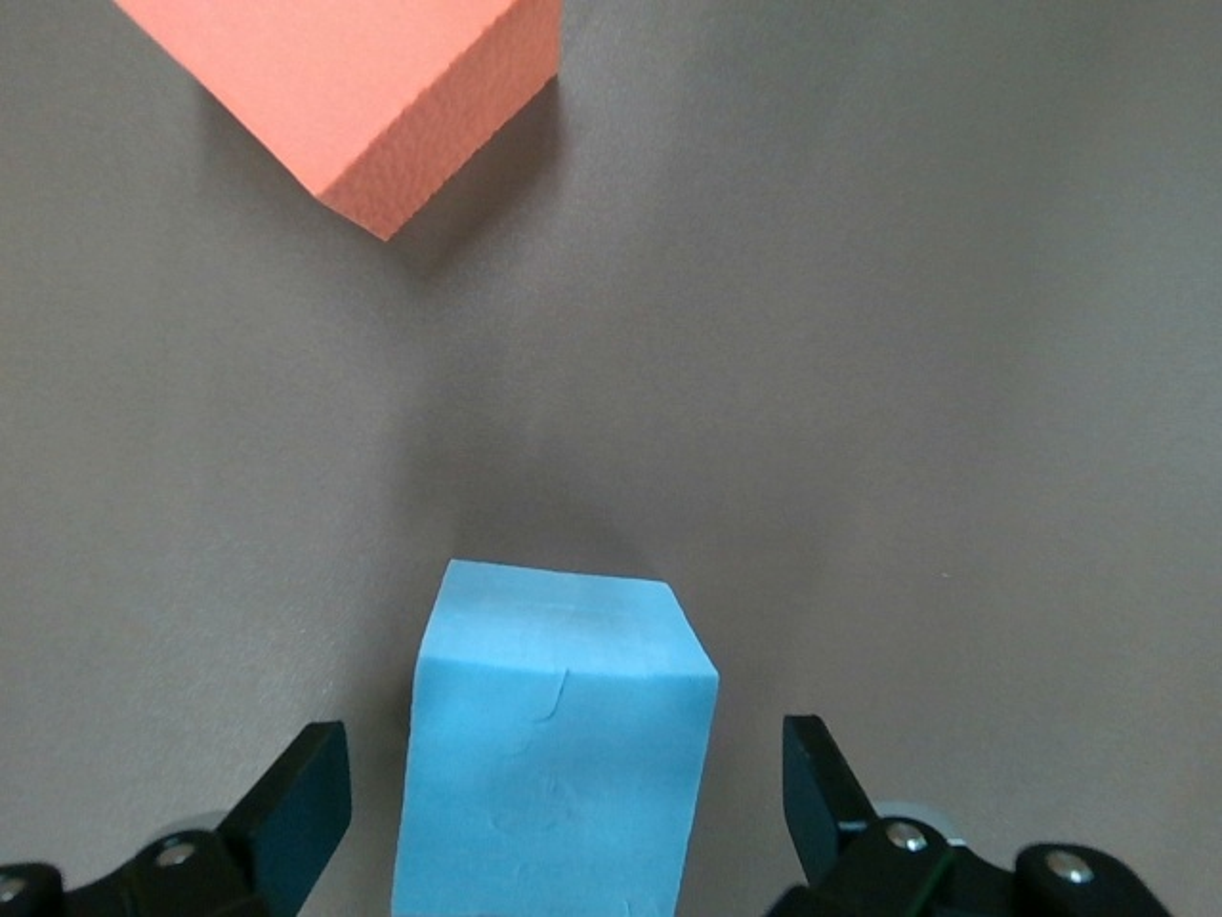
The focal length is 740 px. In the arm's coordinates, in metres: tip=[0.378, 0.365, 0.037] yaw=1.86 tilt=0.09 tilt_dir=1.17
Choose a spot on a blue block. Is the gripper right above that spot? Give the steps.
Blue block: at (566, 686)
Going straight down, the gripper lands at: (566, 730)
Error right in the image ≈ -0.001 m
Error up in the image ≈ 0.022 m
Image right, in the arm's axes = (cos(yaw), sin(yaw)) = (cos(1.86), sin(1.86)) = (-0.285, 0.958)
Image up, in the arm's axes = (-sin(yaw), cos(yaw)) = (-0.958, -0.285)
Move = error right * image right + error up * image up = -0.001 * (-0.285, 0.958) + 0.022 * (-0.958, -0.285) = (-0.021, -0.007) m
Goal = tip + move = (0.378, 0.365) + (-0.021, -0.007) = (0.357, 0.358) m
Length of the move = sqrt((-0.021)^2 + (-0.007)^2) = 0.022 m
Lined up (within 0.02 m)? 0.022 >= 0.02, so no
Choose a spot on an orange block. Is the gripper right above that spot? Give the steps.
Orange block: at (371, 96)
Going straight down, the gripper lands at: (566, 730)
Error right in the image ≈ -0.030 m
Error up in the image ≈ 0.126 m
Image right, in the arm's axes = (cos(yaw), sin(yaw)) = (cos(1.86), sin(1.86)) = (-0.285, 0.958)
Image up, in the arm's axes = (-sin(yaw), cos(yaw)) = (-0.958, -0.285)
Move = error right * image right + error up * image up = -0.030 * (-0.285, 0.958) + 0.126 * (-0.958, -0.285) = (-0.112, -0.065) m
Goal = tip + move = (0.378, 0.365) + (-0.112, -0.065) = (0.266, 0.300) m
Length of the move = sqrt((-0.112)^2 + (-0.065)^2) = 0.129 m
Lined up (within 0.02 m)? 0.129 >= 0.02, so no
